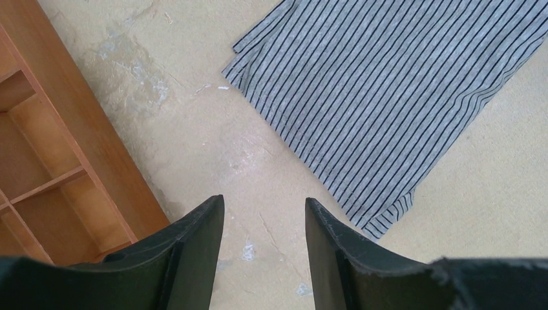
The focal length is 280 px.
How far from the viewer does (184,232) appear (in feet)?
0.305

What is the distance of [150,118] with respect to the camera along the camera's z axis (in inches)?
10.10

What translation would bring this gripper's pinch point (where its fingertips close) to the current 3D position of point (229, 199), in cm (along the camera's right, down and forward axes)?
(-3.9, 1.8, 12.0)

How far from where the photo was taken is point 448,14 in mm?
211

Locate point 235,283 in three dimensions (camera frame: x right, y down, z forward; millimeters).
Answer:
(-44, 134, 291)

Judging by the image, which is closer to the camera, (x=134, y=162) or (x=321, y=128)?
(x=321, y=128)

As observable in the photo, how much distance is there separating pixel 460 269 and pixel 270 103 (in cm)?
21.9

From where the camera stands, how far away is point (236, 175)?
0.261 m

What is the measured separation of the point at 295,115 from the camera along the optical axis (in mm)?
242

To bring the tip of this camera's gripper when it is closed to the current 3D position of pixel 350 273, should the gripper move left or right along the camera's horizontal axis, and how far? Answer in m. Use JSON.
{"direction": "right", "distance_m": 0.023}

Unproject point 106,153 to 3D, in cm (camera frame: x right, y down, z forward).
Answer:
(-14.9, -0.2, 24.1)

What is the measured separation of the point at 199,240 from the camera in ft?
0.325

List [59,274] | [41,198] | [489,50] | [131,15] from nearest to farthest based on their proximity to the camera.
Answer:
1. [59,274]
2. [489,50]
3. [131,15]
4. [41,198]

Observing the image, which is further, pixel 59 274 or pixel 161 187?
pixel 161 187

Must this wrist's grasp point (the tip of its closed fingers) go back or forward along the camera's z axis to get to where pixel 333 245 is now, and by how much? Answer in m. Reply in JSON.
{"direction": "back", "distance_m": 0.066}

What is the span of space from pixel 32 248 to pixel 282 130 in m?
0.303

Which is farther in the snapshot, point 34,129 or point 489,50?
point 34,129

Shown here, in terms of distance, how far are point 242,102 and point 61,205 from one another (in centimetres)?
20.9

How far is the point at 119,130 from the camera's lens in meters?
0.262

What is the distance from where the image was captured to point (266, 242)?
0.275m

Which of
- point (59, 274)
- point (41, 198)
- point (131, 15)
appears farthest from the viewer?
point (41, 198)

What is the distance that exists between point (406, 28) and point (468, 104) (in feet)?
0.259

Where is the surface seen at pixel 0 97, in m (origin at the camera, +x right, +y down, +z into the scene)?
(-0.237, -0.050, 0.236)

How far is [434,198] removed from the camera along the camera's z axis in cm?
24.7

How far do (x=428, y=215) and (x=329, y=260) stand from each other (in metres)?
0.213

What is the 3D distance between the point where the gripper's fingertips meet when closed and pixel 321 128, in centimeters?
11.4

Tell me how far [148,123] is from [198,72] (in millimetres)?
69
